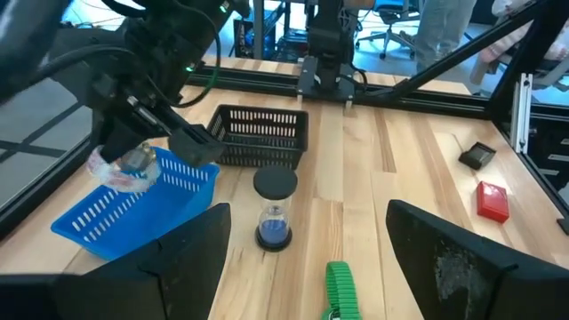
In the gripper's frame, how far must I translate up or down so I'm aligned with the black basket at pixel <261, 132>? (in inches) You'd move 2.7 in down.
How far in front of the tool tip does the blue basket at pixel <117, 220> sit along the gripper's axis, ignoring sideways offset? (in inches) Roughly 8.5 in ahead of the tips.
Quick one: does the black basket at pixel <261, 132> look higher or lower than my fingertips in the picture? In the picture, the black basket at pixel <261, 132> appears higher than the fingertips.
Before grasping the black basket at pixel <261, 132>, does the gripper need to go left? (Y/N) Y
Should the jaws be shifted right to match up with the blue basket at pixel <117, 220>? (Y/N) N
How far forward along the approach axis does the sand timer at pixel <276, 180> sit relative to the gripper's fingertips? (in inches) 7.0 in in the pointing direction.
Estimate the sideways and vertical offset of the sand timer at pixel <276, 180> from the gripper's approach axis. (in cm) You'd move 2.2 cm left and 6.3 cm down.
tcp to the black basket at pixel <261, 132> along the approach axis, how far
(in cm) 40.4 cm or so.
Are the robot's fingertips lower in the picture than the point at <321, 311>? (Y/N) N.
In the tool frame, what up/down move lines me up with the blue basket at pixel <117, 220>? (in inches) Move 5.4 in down.
